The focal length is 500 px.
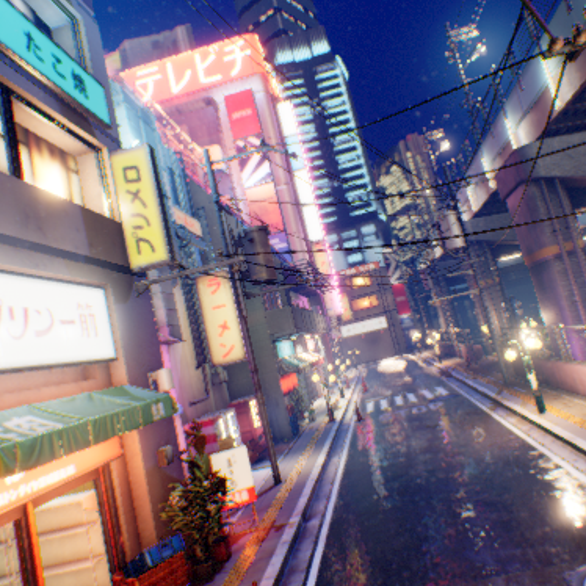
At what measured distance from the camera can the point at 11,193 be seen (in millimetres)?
7154

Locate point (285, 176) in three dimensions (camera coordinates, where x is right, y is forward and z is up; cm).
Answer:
(-49, 4482, 1061)

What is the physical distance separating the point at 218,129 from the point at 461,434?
38203 mm

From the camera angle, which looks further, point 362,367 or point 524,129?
point 362,367

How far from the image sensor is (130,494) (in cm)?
884

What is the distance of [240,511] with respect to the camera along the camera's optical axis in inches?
489

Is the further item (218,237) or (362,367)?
(362,367)

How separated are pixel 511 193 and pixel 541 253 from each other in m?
3.23

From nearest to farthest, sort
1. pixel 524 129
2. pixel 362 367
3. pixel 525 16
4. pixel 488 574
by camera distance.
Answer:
pixel 488 574
pixel 525 16
pixel 524 129
pixel 362 367

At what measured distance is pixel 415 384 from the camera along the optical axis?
30.2 m

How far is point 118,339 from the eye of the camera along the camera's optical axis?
30.1 ft

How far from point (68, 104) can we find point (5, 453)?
22.1 ft

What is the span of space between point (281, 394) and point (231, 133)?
31.0 m

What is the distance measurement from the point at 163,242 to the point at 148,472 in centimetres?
432

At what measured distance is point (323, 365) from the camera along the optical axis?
38.5 m

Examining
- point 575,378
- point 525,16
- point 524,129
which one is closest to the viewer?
point 575,378

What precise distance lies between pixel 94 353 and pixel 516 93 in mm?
19216

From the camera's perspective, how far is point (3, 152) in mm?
8196

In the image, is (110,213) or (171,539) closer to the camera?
(171,539)

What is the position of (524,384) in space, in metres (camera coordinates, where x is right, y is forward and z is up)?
(9.34, 19.86, -3.64)

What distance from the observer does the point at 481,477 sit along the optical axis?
11059 mm

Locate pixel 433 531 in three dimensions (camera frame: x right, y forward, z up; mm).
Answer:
(2506, 8912, -4195)

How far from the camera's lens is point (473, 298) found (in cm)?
3368
